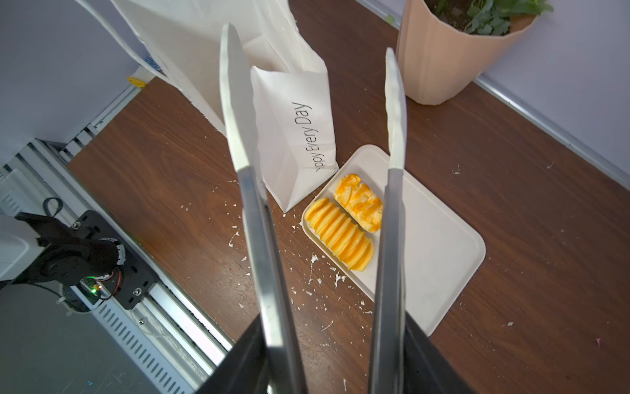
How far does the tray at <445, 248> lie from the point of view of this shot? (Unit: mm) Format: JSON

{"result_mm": 444}

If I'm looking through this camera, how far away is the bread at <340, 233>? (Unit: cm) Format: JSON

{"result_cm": 38.6}

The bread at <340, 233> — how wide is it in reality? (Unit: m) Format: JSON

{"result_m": 0.060}

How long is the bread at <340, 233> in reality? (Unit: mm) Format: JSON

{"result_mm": 139}

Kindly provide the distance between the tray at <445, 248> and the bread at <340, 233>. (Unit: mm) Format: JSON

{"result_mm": 226}

